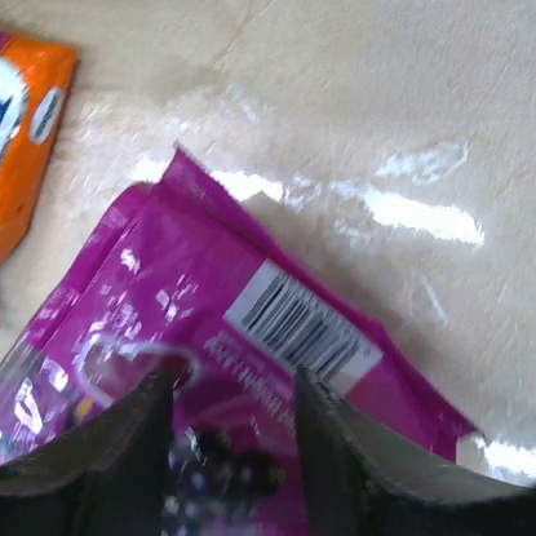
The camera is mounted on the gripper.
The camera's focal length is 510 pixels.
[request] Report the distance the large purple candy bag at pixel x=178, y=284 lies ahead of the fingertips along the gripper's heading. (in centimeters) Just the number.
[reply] 1.7
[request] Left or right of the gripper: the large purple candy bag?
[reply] left
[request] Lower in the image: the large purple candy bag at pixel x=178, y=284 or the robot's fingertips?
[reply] the robot's fingertips
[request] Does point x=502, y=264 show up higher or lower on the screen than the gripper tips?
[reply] higher
